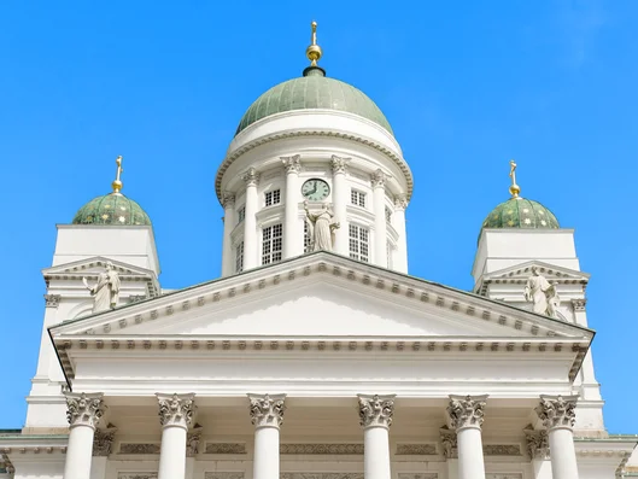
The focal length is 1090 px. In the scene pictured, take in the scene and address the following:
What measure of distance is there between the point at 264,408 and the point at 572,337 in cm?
869

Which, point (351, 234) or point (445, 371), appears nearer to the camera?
point (445, 371)

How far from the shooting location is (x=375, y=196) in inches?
1828

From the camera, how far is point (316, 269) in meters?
31.5

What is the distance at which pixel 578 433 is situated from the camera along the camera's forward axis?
37622 millimetres

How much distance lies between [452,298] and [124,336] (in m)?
9.22

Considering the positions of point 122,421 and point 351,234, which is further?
point 351,234

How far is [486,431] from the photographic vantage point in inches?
1282

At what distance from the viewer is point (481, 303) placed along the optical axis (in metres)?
30.6

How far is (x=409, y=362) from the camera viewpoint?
1194 inches

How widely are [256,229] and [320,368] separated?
15.8 m

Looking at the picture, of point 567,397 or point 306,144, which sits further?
point 306,144

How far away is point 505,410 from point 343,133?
1843 cm

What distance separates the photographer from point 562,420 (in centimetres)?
2951

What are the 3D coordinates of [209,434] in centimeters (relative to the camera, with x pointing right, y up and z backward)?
(-328, -583, -3261)

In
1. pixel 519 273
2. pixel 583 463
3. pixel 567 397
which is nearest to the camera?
pixel 567 397

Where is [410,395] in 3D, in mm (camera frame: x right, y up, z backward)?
(2512, -4264, -29912)

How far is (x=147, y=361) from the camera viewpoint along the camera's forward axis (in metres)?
30.3

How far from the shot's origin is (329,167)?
1812 inches

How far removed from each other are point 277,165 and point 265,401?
60.0 feet

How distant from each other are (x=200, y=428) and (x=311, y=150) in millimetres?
17215

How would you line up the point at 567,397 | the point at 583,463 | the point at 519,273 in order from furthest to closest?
the point at 519,273 → the point at 583,463 → the point at 567,397

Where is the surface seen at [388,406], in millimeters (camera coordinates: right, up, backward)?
(1904, -4530, -29712)
